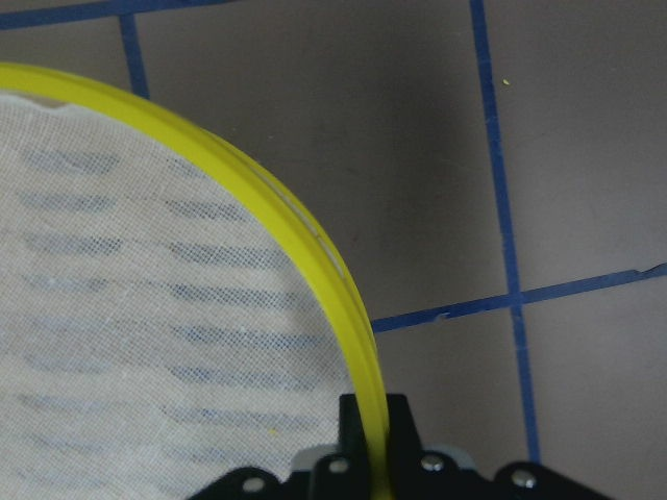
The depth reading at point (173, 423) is 16.3 centimeters.
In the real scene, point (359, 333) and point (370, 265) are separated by 21.7 centimeters, point to point.
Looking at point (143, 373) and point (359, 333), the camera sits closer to point (359, 333).
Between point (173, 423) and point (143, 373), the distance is 2.0 centimeters.
